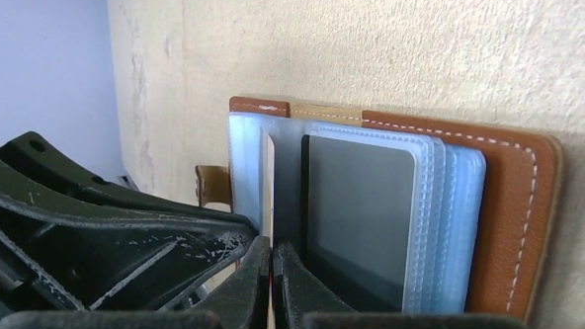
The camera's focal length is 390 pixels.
The distance from the fingertips to the leather cover at (524, 159) is nine centimetres.
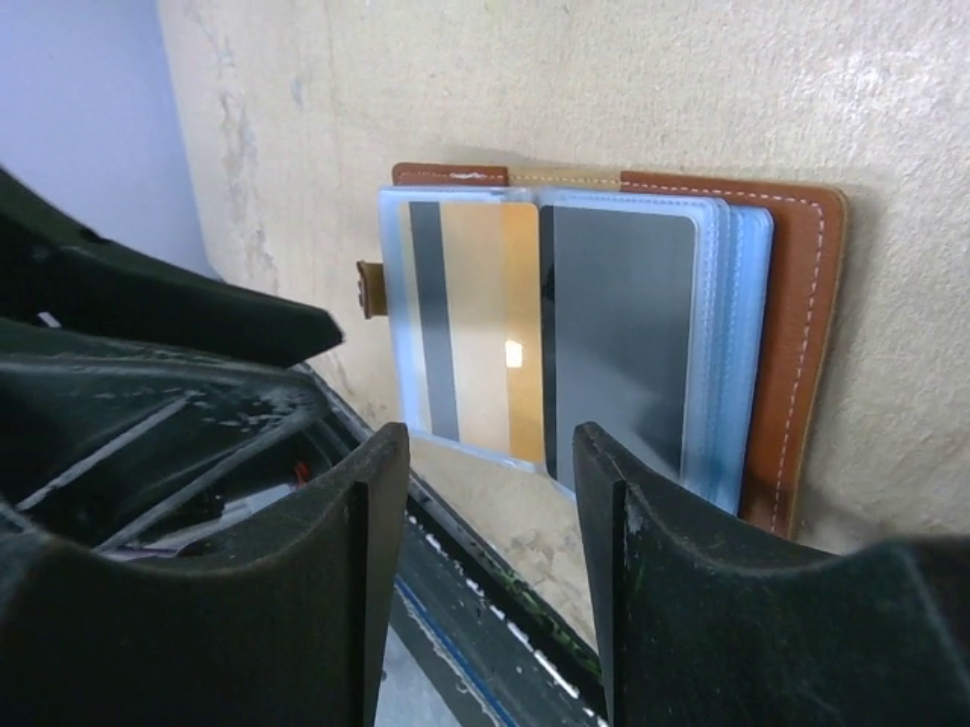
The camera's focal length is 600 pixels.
The distance from the fingertips to the leather cover at (810, 212) is eight centimetres.
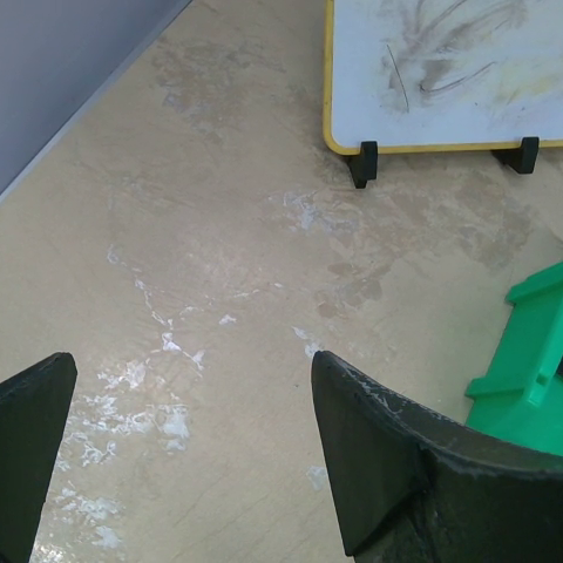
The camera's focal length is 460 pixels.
The distance from the fingertips to the green plastic bin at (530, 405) is twenty-four centimetres.
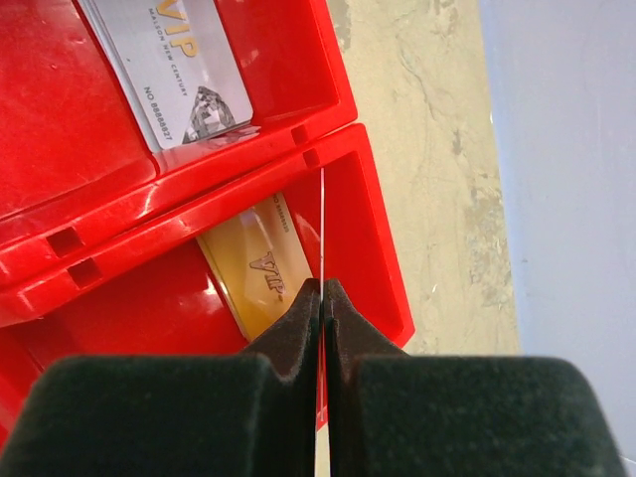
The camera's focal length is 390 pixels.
The distance from the fingertips to the gold card is eight centimetres.
